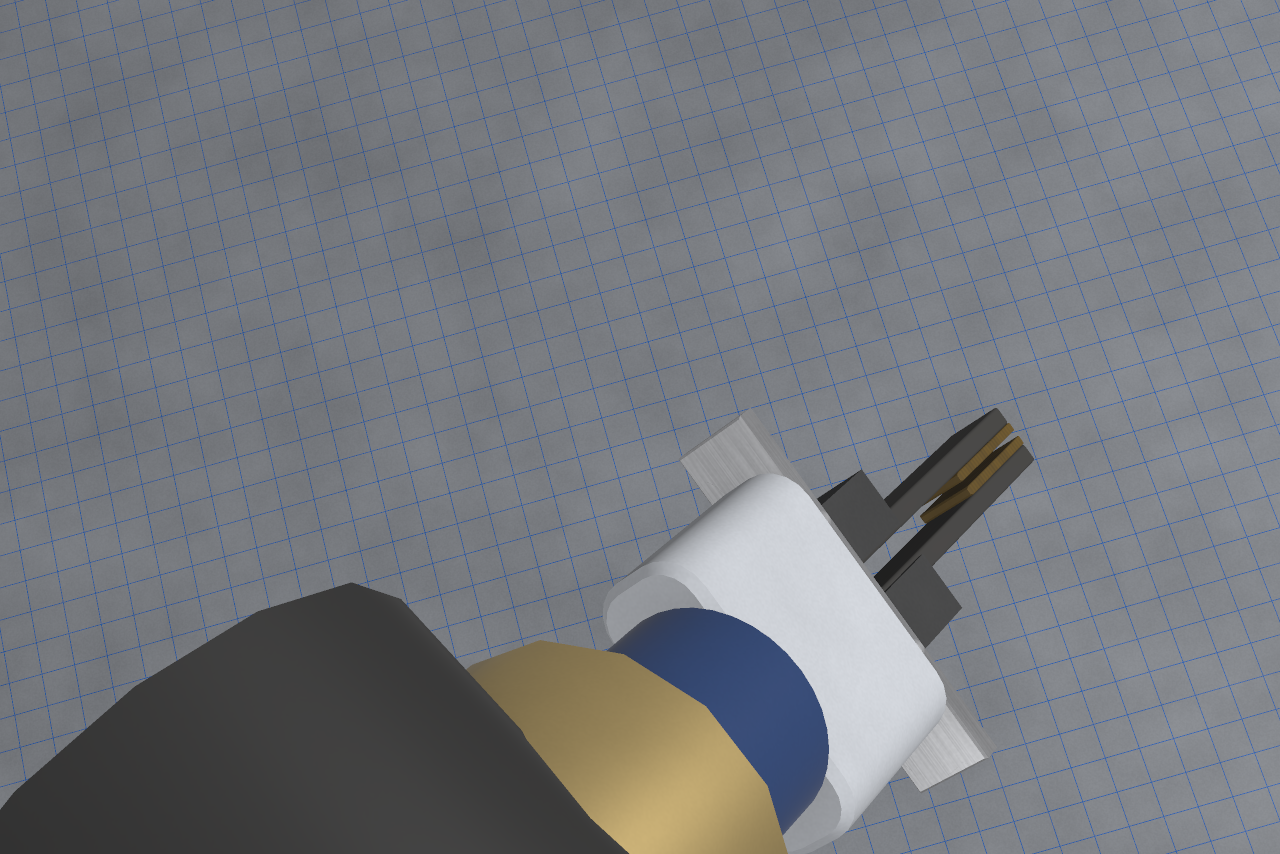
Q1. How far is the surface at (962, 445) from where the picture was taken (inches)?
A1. 21.6

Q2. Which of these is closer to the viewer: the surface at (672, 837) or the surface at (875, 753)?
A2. surface at (672, 837)

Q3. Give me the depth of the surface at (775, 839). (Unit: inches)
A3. 15.5

